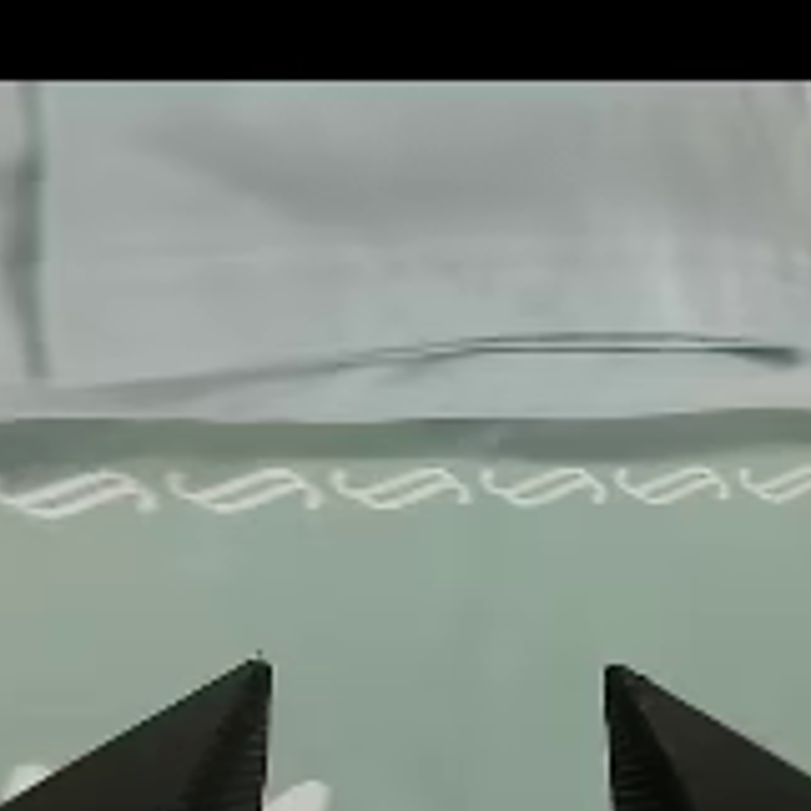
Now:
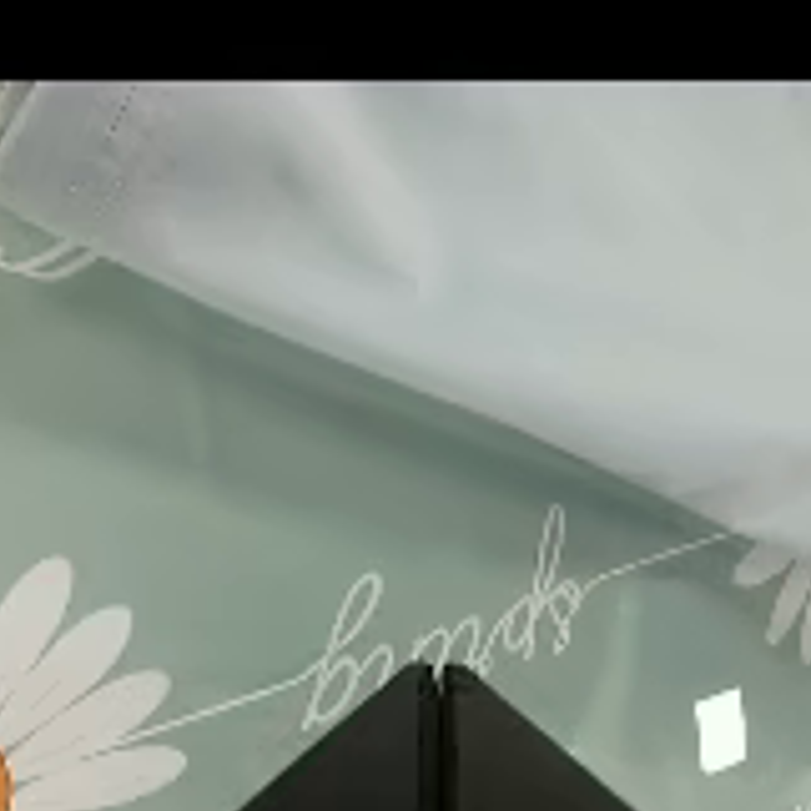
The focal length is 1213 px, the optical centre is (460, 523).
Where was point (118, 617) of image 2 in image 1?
out of view
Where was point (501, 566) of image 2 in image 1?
out of view
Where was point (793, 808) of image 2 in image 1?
out of view
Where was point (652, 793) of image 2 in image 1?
out of view
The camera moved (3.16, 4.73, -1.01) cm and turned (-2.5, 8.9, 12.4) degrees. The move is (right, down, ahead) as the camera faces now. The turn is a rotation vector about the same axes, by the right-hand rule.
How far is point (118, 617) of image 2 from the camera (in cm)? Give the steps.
Match in image 1: out of view, so can't triangulate
Depth ≈ 28.2 cm
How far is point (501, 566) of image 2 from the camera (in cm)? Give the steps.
Match in image 1: out of view, so can't triangulate
Depth ≈ 34.3 cm
